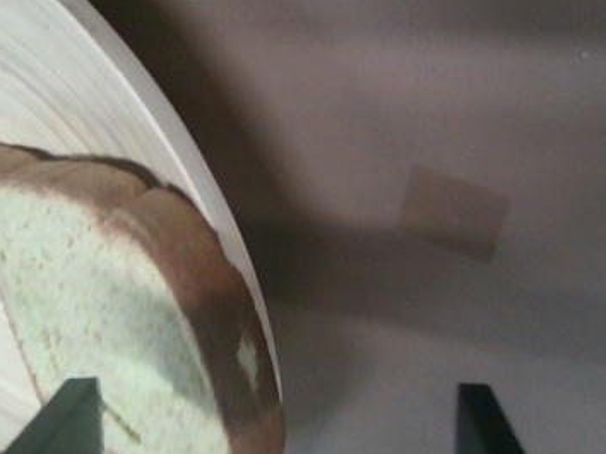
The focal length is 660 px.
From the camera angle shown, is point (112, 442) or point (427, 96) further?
point (112, 442)

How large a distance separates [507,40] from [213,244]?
90 mm

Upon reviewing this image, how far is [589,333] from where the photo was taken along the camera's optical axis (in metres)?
0.186

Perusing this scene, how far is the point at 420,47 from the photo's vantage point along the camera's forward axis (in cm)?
17.1

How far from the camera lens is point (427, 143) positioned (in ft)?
0.601

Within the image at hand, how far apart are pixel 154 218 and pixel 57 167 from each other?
4.8cm

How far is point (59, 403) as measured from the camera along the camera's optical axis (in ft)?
0.468

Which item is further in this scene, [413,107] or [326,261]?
[326,261]

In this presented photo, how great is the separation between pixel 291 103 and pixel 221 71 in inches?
1.00

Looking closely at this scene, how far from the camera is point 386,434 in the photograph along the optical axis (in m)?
0.242

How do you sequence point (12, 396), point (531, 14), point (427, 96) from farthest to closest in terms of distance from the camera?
point (12, 396)
point (427, 96)
point (531, 14)

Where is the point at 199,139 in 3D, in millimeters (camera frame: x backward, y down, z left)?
(-220, -29, 34)

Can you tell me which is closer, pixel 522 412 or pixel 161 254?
pixel 161 254

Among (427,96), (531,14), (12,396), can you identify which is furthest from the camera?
(12,396)

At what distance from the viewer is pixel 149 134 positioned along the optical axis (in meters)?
0.167

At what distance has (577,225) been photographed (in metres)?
0.174

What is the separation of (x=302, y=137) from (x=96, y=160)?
0.064 metres

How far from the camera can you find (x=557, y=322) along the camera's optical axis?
19.0 centimetres

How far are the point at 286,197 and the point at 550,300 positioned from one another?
8.5cm

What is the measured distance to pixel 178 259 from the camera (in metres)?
0.165

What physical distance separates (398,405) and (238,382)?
0.081 meters

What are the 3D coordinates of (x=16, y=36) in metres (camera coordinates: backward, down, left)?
(-0.198, -0.057, 0.087)

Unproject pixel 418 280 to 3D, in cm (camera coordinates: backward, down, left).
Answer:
(-20.5, 1.6, -3.6)
